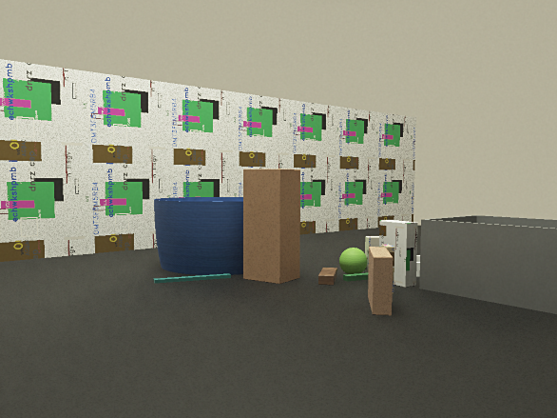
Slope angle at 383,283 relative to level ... 90°
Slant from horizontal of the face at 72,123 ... 90°
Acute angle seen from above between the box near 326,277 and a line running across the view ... 80°
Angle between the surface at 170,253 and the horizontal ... 82°
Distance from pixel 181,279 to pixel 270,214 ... 7.1 in
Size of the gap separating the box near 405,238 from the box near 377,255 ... 3.4 in
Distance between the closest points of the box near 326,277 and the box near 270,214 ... 1.4 in
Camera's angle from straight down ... 87°
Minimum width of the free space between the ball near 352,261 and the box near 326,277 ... 0.4 in
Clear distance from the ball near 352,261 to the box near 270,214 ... 3.0 in
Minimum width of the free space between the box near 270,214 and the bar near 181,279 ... 0.9 in
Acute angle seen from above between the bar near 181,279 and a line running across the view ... 23°
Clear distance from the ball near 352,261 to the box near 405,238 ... 1.6 in
